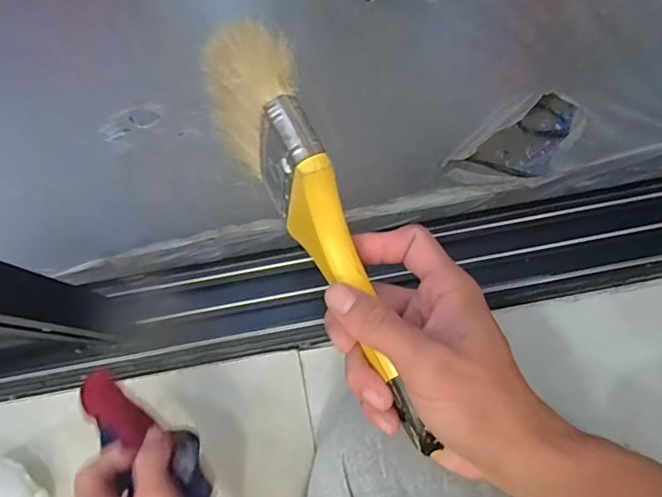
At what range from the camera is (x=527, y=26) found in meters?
0.388

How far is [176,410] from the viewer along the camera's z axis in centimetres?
47.1

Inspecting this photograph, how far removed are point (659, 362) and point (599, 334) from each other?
6.2 cm

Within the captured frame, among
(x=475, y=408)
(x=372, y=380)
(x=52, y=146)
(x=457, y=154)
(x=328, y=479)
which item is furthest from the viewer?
(x=52, y=146)

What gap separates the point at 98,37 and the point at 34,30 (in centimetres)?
7.5

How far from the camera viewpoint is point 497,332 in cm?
23.2

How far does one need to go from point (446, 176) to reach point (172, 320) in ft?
1.202

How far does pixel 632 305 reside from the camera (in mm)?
473

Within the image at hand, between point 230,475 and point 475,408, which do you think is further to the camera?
point 230,475

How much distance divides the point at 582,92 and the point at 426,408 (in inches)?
15.48

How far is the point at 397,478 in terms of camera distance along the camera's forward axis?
0.276 metres

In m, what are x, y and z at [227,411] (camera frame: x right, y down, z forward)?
(-0.101, 0.159, 0.466)

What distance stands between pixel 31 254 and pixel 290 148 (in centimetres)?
53.7

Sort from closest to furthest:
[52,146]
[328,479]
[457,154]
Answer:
1. [328,479]
2. [457,154]
3. [52,146]

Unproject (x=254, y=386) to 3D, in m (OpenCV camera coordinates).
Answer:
(-0.076, 0.135, 0.471)

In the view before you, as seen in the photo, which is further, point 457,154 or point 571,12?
point 457,154

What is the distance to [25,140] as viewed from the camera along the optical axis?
60.1 cm

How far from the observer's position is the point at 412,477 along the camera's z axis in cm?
27.0

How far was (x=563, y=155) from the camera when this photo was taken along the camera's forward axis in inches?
22.70

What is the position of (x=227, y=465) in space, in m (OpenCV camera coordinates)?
(-0.098, 0.205, 0.453)

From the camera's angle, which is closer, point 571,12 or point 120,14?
point 571,12

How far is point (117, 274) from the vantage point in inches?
26.46

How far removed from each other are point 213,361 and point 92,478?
0.173 metres
